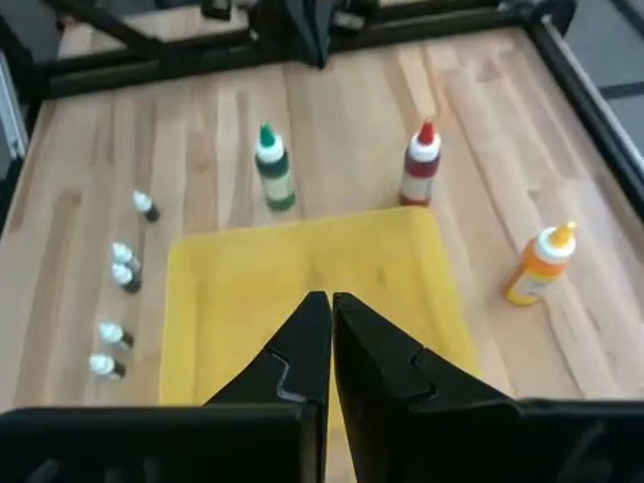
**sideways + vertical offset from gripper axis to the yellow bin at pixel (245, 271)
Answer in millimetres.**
left by 64 and down by 143

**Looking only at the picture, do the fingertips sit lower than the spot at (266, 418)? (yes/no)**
No.

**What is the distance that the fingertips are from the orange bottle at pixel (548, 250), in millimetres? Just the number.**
312

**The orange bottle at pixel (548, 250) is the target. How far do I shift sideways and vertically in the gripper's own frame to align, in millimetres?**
right by 194 and down by 75

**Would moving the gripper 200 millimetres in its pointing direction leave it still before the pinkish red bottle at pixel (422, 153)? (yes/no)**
Yes.

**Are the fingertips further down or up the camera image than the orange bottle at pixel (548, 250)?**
Down.

